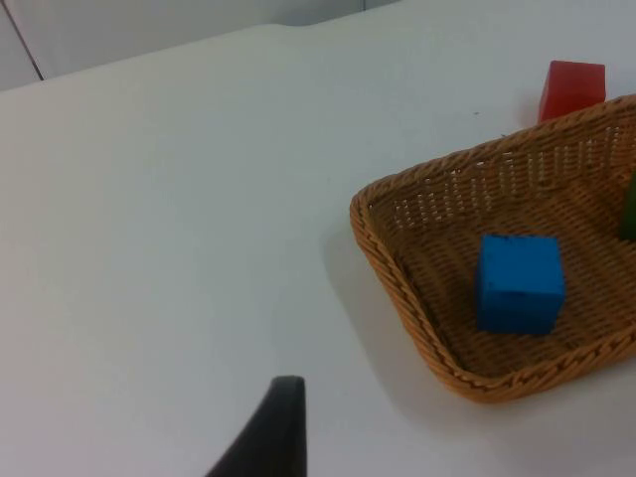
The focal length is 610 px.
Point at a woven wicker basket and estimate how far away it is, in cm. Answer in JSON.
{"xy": [555, 178], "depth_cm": 51.2}
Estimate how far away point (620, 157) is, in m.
0.520
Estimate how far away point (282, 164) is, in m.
0.584
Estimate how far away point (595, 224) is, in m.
0.496
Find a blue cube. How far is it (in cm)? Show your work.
Location: (520, 283)
Endpoints: (519, 333), (521, 235)
Span in pixels = sqrt((521 - 519)^2 + (333 - 235)^2) = 98 px
True span ≈ 6.8 cm
Depth = focal length * true span / span in pixels = 610 * 6.8 / 98 = 42.3 cm
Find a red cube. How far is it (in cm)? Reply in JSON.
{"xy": [574, 84], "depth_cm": 54.6}
